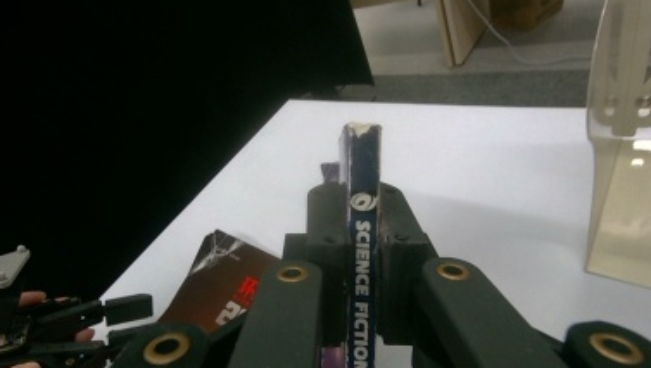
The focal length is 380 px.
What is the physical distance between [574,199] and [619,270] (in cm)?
6.7

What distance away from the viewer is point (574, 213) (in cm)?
28.7

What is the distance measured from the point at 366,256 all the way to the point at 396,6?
271.3 cm

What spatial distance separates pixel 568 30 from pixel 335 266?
6.340ft

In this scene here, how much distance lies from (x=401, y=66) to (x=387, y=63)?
0.335 ft

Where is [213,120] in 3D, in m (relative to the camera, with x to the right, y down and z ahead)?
(-0.428, -0.243, 1.423)

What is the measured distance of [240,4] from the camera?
4.697ft

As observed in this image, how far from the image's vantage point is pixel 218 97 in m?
1.427

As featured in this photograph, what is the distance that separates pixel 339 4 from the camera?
137.5 cm

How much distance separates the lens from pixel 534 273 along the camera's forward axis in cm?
26.7

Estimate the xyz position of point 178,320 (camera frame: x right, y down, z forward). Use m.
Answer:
(-0.143, 0.133, 0.359)

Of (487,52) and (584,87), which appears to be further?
(487,52)

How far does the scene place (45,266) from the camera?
1.036 meters

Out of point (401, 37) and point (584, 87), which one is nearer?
point (584, 87)

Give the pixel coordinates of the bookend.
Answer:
[634, 152]

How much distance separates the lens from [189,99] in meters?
1.331

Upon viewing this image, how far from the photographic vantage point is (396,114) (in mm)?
469

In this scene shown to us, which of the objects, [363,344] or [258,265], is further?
[258,265]
